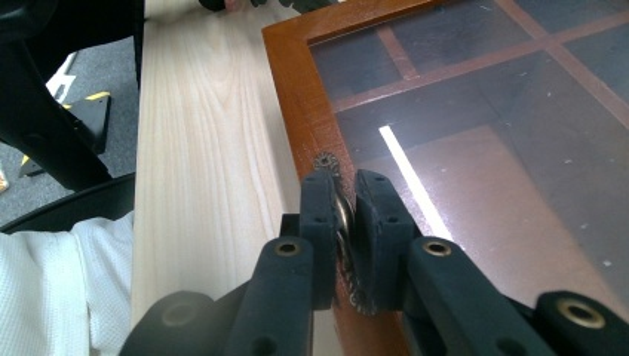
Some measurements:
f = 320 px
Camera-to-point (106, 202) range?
Estimated at 15.5 in.

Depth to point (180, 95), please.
10.2 in or so.

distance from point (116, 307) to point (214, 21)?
Around 10.3 in.

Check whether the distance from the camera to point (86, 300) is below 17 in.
yes

